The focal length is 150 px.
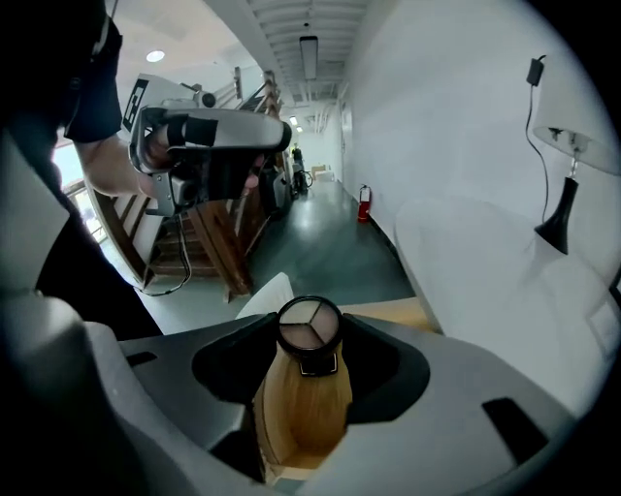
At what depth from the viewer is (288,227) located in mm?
1901

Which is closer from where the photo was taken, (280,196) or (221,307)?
(221,307)

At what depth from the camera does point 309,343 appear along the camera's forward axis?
0.260ft

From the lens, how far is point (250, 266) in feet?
4.25

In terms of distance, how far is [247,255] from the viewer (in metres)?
1.30

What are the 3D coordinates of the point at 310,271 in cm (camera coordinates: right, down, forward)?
(1.5, 23.0, 122.0)

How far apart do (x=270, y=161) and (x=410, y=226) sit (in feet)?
8.38

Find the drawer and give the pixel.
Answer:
(297, 412)

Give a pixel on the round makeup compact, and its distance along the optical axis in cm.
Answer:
(309,323), 8.8 cm

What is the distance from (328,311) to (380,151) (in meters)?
1.68

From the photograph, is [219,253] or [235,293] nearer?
[219,253]

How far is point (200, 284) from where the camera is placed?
1.11m

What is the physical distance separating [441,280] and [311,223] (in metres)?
1.89

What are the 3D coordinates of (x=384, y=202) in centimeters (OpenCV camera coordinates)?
(75.2, -41.6, 133.4)

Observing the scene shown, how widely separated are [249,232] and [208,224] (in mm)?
700

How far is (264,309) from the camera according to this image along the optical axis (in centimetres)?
16.2

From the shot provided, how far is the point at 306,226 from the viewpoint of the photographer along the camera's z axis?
6.195ft

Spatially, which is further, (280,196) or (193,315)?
(280,196)

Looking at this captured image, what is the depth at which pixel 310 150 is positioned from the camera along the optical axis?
396.7cm
